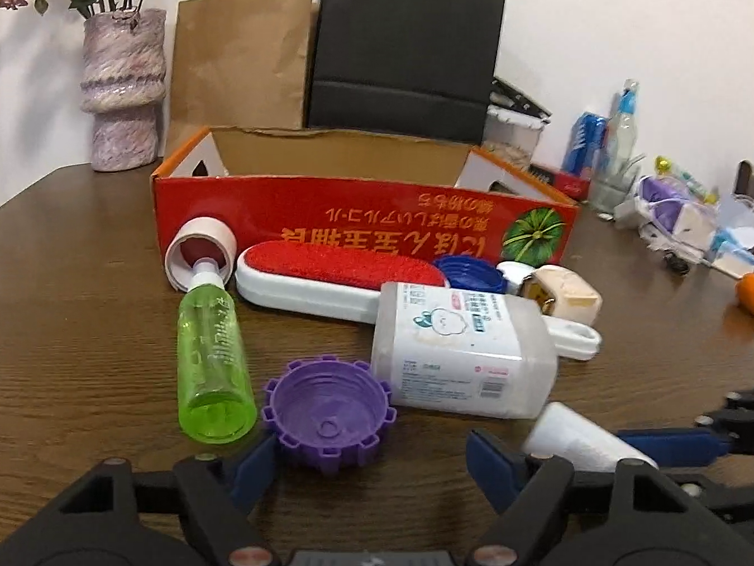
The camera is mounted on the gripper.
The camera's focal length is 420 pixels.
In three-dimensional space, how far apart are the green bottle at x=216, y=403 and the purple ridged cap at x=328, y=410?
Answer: about 4.5 centimeters
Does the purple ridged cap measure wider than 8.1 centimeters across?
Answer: no
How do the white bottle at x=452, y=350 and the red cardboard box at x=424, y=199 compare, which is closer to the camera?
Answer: the white bottle
